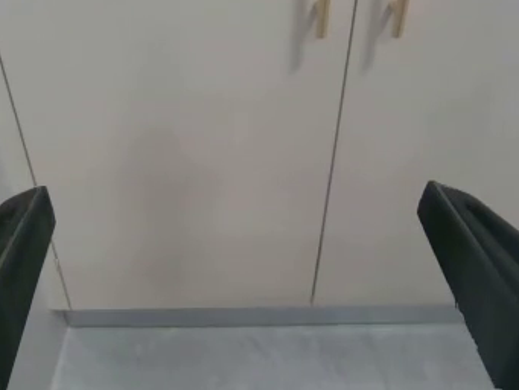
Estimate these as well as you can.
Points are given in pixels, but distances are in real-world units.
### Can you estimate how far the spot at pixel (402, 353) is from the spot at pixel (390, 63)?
It comes to 55.5 cm.

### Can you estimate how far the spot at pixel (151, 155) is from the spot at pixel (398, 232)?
It comes to 37.7 cm.

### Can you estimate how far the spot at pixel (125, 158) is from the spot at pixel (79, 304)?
It comes to 30.1 cm.

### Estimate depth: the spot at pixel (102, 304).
Depth: 78.6 cm.

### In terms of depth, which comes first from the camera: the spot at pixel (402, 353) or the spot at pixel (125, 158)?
The spot at pixel (125, 158) is closest.

